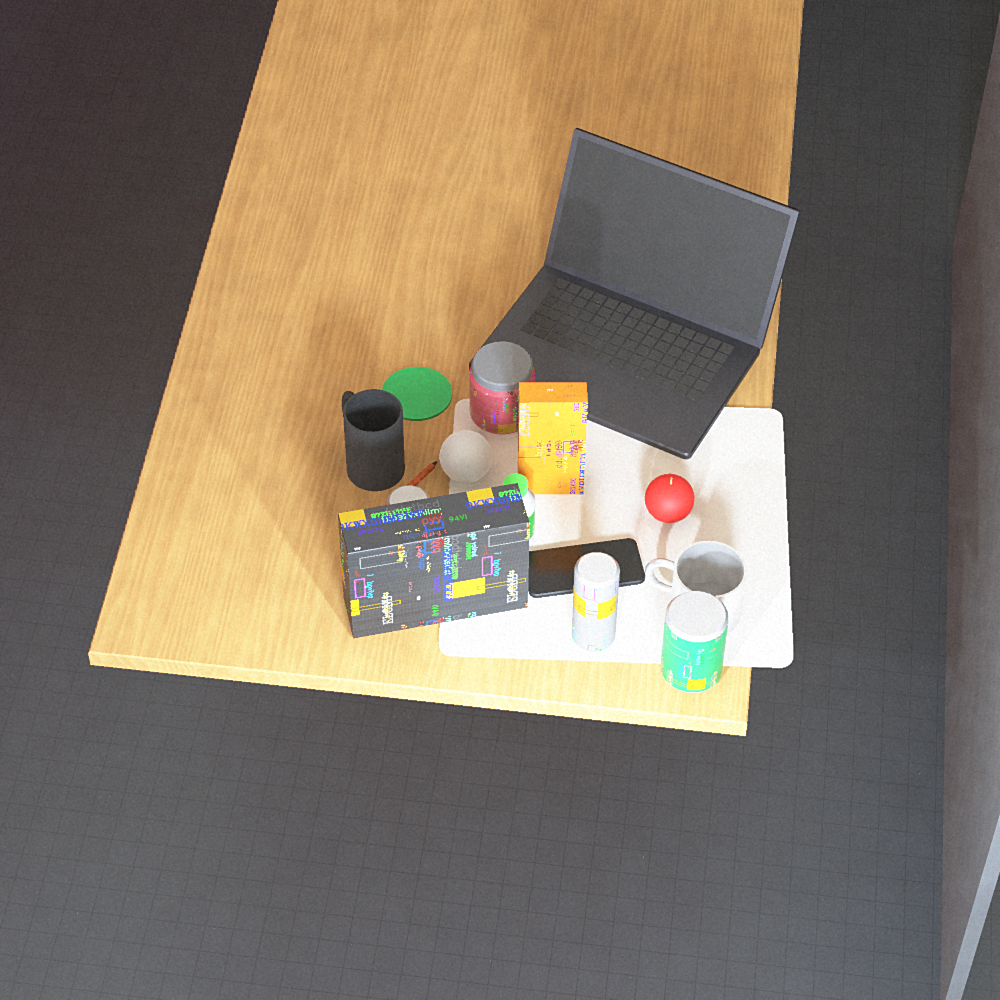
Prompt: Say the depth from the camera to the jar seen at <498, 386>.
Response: 10.3 ft

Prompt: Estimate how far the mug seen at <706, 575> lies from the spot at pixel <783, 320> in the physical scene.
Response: 4.1 ft

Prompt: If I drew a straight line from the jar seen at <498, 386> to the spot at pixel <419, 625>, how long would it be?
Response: 1.1 ft

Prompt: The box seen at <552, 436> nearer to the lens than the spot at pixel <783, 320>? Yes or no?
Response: yes

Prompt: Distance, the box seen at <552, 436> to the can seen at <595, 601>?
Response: 0.8 ft

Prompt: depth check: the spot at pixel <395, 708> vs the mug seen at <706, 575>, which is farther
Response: the spot at pixel <395, 708>

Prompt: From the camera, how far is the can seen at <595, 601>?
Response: 9.6 ft

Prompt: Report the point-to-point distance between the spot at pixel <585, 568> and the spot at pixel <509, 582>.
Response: 0.4 ft

